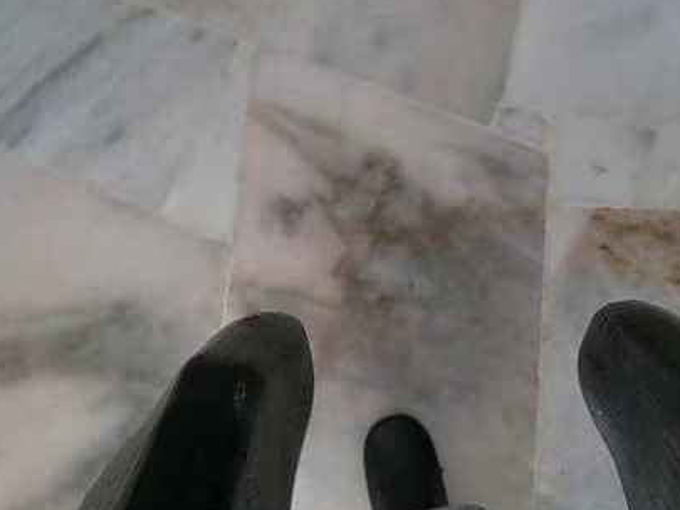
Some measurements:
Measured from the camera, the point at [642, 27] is 73.0 centimeters away.
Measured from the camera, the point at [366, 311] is 69.3 centimeters away.
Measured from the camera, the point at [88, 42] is 77.7 centimeters away.
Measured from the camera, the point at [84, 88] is 76.8 centimeters away.
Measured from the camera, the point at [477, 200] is 70.6 centimeters away.
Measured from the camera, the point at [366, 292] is 69.6 centimeters away.
